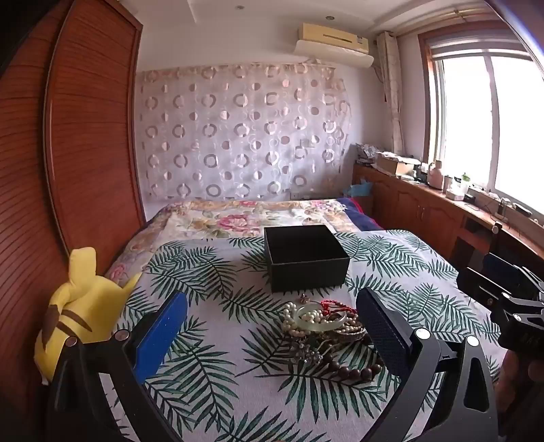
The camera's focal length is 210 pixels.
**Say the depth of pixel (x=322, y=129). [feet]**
Roughly 6.6 feet.

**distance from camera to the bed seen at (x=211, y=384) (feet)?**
Roughly 0.6 feet.

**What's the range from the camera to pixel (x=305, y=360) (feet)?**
Roughly 0.7 feet.

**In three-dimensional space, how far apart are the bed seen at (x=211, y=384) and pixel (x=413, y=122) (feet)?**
Roughly 8.1 feet.

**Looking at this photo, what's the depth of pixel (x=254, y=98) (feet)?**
Roughly 5.9 feet.

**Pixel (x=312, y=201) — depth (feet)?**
Roughly 5.2 feet.

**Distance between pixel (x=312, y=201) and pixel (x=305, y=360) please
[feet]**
Roughly 4.8 feet.

